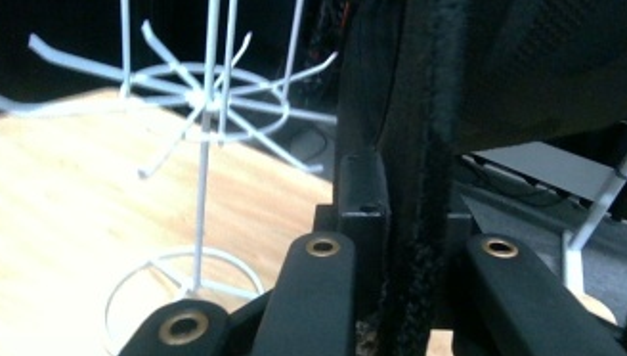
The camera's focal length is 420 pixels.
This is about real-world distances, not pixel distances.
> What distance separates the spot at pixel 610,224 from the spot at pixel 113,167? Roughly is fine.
241 cm
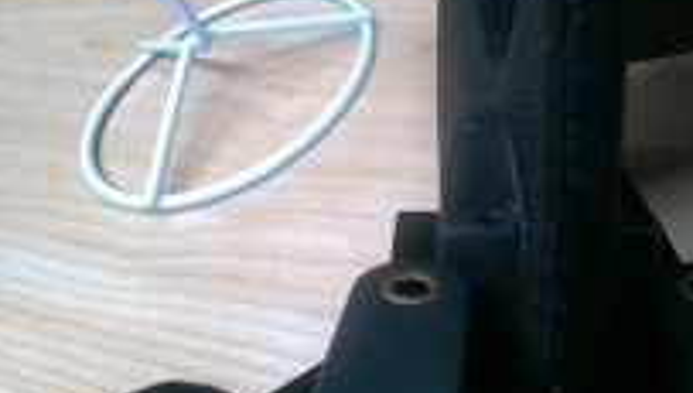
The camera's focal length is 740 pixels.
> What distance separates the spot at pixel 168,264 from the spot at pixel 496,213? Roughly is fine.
21 cm
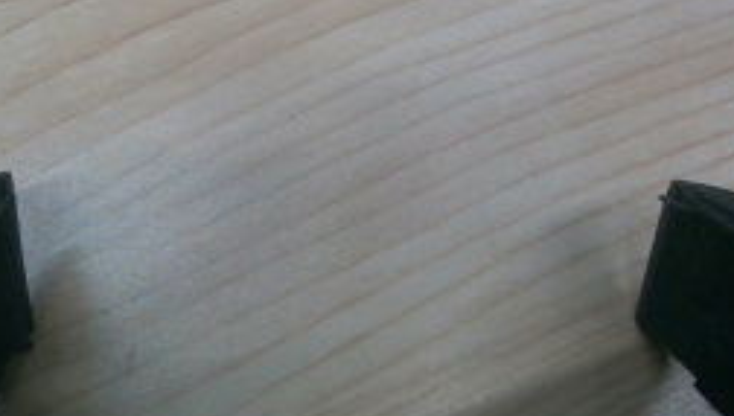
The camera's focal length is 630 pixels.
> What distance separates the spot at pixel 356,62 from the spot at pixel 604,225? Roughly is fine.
5 cm
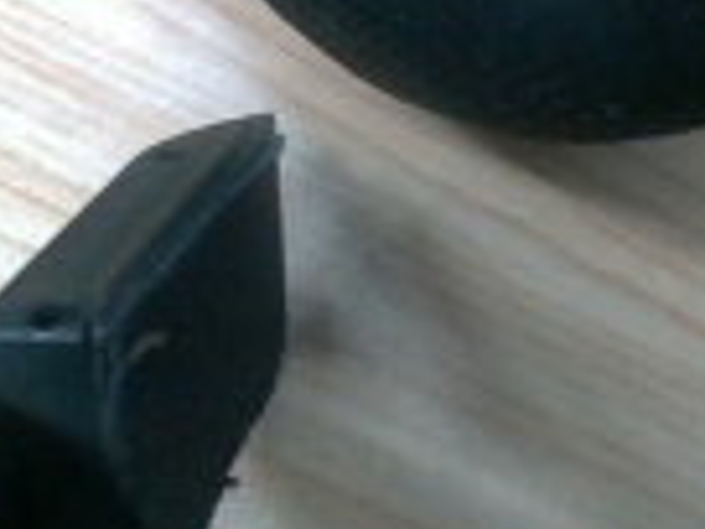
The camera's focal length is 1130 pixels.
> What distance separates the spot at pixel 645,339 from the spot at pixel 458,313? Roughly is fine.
2 cm
